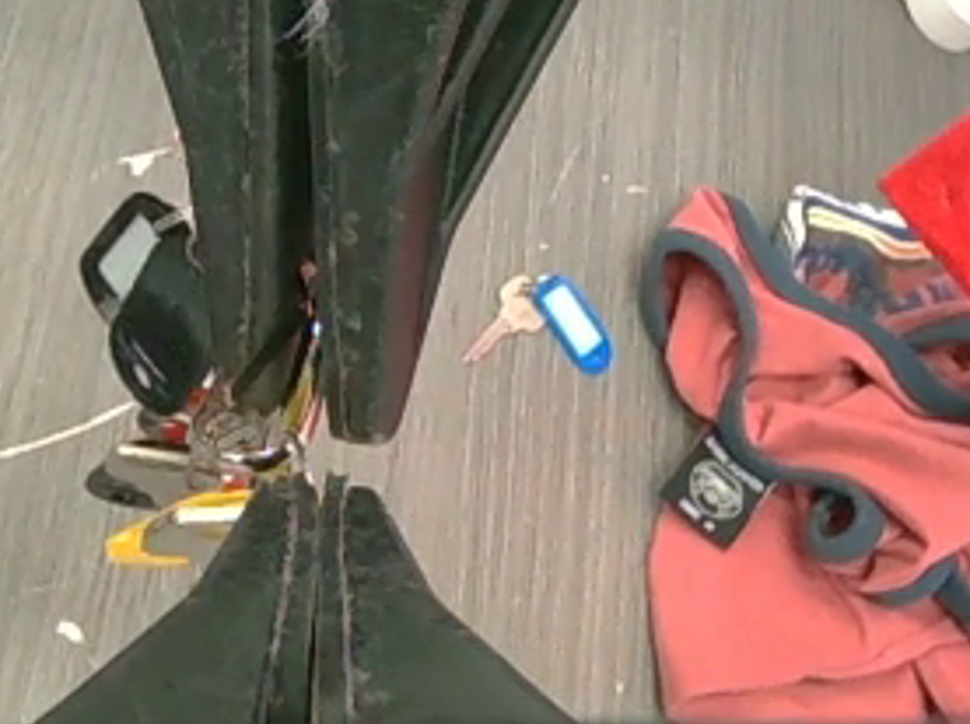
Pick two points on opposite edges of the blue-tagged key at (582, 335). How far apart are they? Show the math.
Physical span ≈ 4.8 cm
Edges: (544, 281), (606, 369)
Span in pixels = √((606 − 544)² + (369 − 281)²) = 108 px
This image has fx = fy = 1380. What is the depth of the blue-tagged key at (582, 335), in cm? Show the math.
Distance = focal length × physical span / span in pixels = 1380 × 4.8 / 108 = 61.3 cm
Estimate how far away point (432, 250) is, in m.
0.167
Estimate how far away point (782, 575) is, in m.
0.587
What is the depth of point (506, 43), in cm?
17.1
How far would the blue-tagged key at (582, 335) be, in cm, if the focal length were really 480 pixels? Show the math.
Distance = focal length × physical span / span in pixels = 480 × 4.8 / 108 = 21.3 cm
